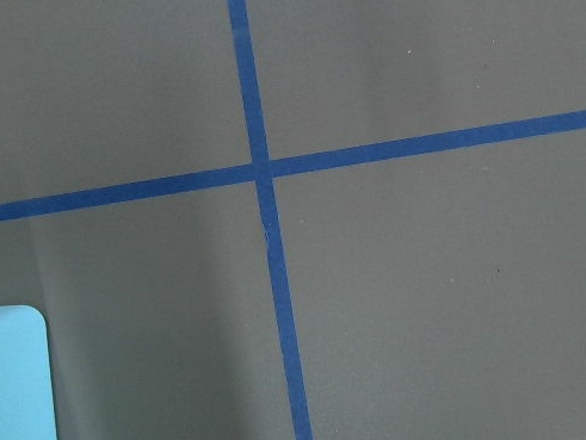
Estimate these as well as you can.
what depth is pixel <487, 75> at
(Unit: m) 0.312 m
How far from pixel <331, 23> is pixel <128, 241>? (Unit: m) 0.173 m
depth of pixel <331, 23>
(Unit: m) 0.311 m
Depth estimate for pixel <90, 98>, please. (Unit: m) 0.317 m
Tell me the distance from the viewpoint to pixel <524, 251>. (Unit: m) 0.321 m
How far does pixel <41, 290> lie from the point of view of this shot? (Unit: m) 0.328 m
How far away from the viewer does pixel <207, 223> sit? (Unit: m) 0.323 m
